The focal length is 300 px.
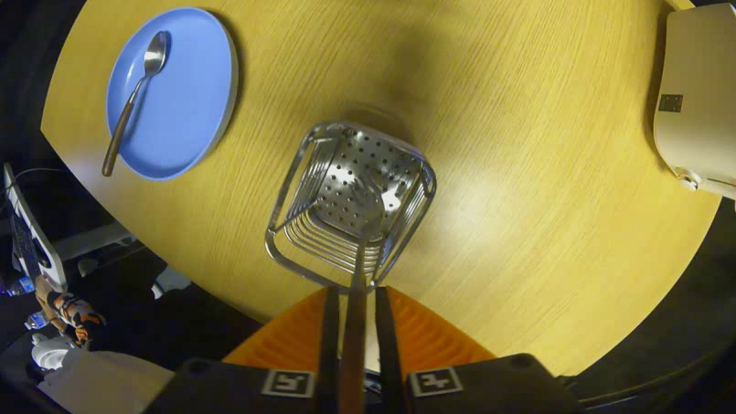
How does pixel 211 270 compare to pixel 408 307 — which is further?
pixel 211 270

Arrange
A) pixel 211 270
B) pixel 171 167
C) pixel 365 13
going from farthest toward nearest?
1. pixel 211 270
2. pixel 171 167
3. pixel 365 13

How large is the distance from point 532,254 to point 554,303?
3.35 inches

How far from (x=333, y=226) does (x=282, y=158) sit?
0.273 feet

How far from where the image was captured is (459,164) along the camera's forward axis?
23.9 cm

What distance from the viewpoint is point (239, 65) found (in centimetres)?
24.0

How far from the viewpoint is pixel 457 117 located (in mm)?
228

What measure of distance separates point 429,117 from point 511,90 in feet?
0.258

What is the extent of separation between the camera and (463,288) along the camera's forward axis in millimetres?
271

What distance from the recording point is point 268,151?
0.260 meters

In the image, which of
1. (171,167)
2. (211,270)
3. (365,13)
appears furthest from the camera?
(211,270)

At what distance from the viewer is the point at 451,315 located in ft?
0.926

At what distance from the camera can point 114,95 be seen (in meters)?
0.247

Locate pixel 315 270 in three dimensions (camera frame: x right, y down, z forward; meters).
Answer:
(-0.050, 0.072, 0.284)

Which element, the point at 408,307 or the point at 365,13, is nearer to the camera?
the point at 408,307

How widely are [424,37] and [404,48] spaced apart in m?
0.022

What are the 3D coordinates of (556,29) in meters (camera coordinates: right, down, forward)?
(0.178, -0.180, 0.187)

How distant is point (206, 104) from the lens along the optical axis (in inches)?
9.88

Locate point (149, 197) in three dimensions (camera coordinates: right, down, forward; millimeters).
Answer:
(-271, -5, 302)

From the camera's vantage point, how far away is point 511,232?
0.816 ft

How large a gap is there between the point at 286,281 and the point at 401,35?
0.960ft

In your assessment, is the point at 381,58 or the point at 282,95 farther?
the point at 282,95

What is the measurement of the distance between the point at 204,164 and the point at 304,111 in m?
0.128
